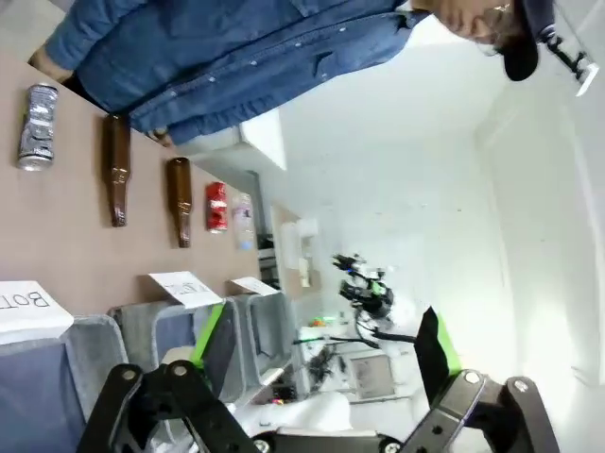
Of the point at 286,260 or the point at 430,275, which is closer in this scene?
the point at 286,260

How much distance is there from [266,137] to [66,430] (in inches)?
55.38

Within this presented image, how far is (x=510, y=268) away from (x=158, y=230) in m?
3.37

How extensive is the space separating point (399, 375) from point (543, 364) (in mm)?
1411

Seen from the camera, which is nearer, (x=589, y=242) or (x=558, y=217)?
(x=589, y=242)

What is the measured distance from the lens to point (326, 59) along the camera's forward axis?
601 mm

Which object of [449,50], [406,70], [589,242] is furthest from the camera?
[406,70]

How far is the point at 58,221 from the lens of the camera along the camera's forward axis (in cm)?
40.4

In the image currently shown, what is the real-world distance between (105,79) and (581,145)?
2638 mm

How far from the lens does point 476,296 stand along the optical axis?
10.394ft

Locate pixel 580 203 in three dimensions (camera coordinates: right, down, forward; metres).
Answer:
(1.999, -0.204, 1.880)

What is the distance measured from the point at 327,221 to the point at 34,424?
3447 millimetres

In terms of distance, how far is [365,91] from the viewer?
2674mm

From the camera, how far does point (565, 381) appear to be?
2052mm

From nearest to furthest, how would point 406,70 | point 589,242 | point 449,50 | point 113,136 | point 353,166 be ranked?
point 113,136, point 589,242, point 449,50, point 406,70, point 353,166

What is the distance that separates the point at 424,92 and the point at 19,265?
2997 millimetres

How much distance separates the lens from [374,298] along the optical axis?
0.92 metres

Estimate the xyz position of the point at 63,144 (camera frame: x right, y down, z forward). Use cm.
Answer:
(-36.5, -13.3, 42.4)

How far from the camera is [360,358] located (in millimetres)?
2789

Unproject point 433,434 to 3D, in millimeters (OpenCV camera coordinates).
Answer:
(34, 53, 74)

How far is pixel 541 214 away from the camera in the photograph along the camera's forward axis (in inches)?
94.99

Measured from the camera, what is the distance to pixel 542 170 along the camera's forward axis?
230.3cm

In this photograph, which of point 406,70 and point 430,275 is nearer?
point 406,70
